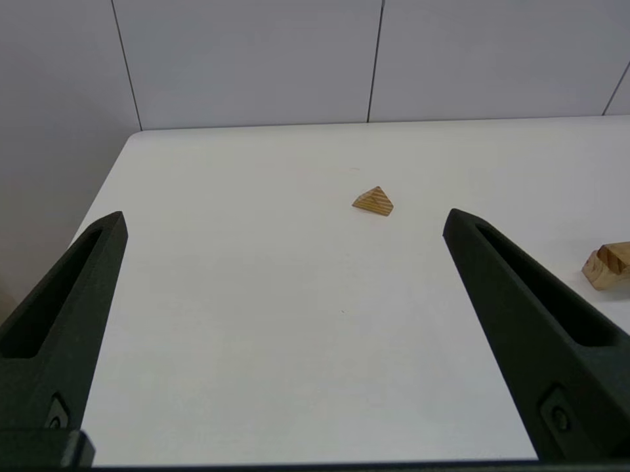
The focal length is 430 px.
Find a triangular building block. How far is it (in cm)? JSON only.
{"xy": [373, 202], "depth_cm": 54.4}
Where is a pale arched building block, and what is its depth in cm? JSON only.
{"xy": [596, 269], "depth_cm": 42.2}
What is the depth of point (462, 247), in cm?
11.6
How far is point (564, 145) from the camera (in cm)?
65.0
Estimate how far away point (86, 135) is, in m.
0.736
